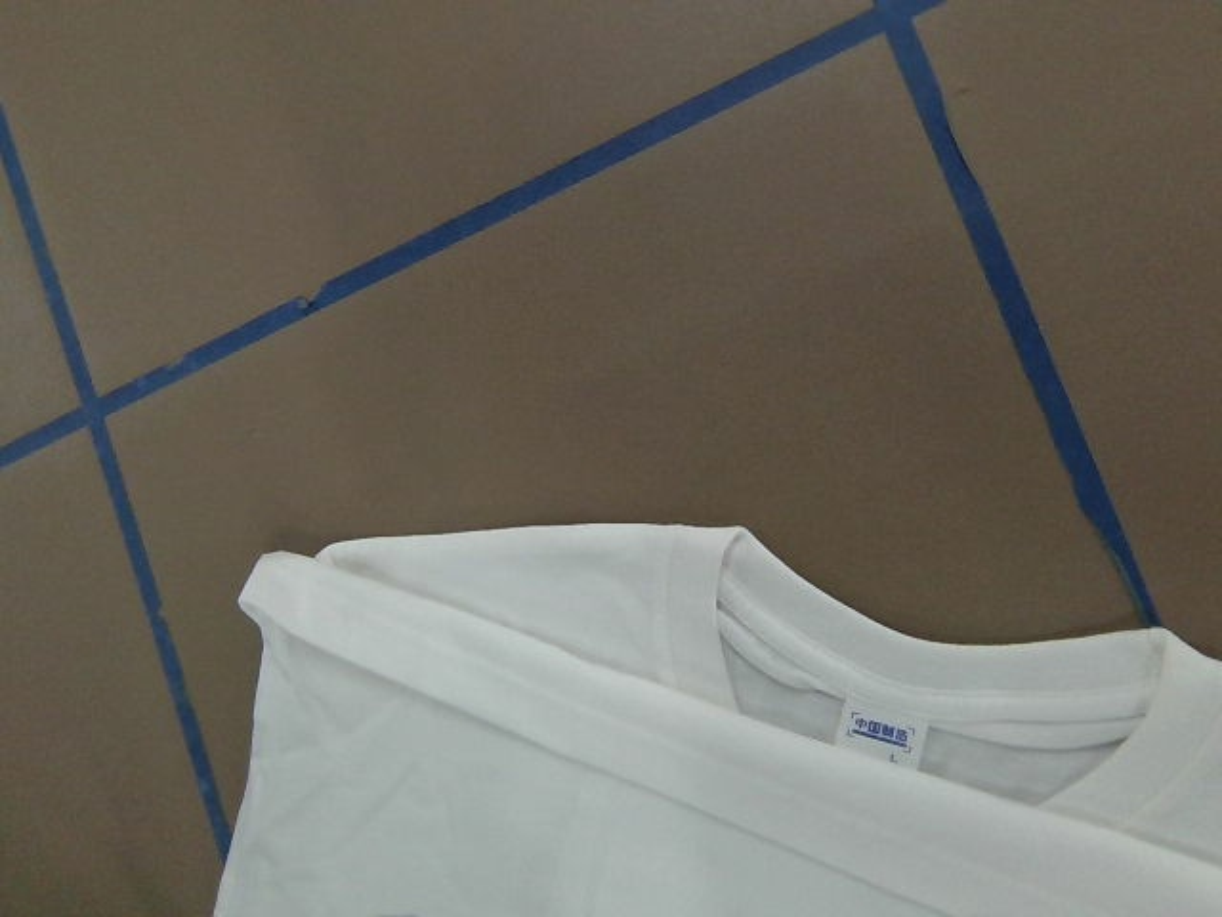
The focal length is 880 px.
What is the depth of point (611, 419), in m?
0.35
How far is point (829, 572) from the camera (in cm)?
32.9
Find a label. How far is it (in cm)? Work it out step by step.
Pixel: (884, 734)
Edge pixels: (874, 757), (889, 710)
Span in pixels = √((889 − 874)² + (757 − 710)²) = 49 px
Physical span ≈ 1.8 cm
Depth = focal length × physical span / span in pixels = 880 × 1.8 / 49 = 32.3 cm
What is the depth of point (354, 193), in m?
0.38
